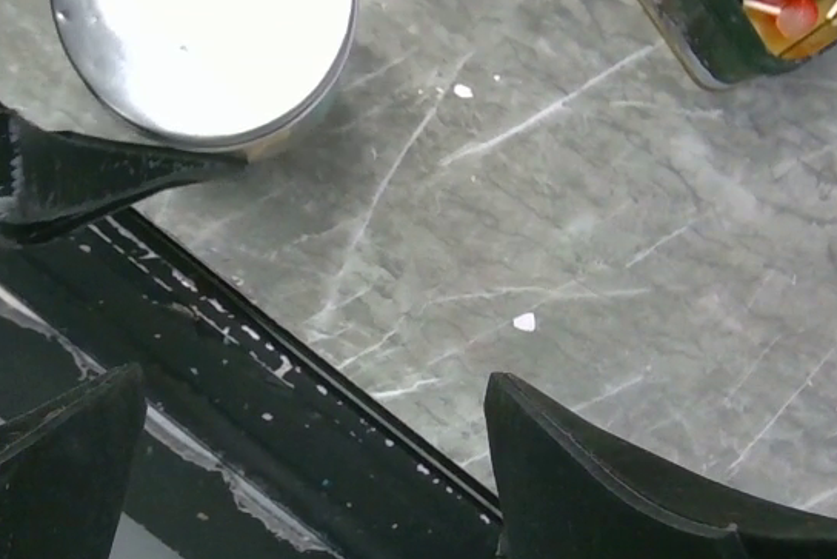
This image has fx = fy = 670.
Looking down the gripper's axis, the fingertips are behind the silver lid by 88 mm.
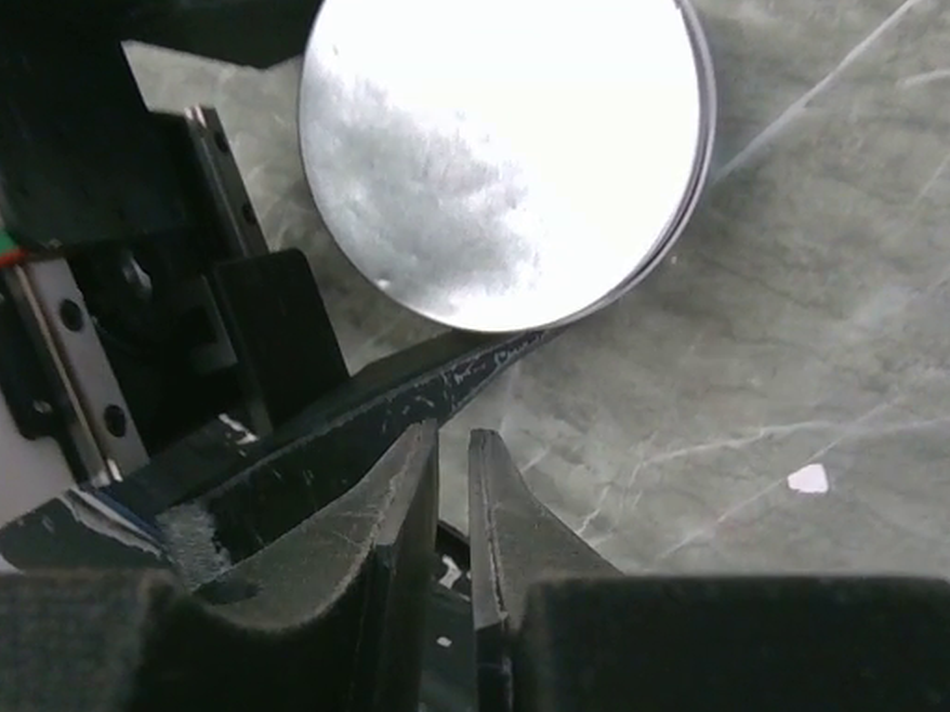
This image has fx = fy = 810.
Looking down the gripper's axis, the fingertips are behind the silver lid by 51 mm.
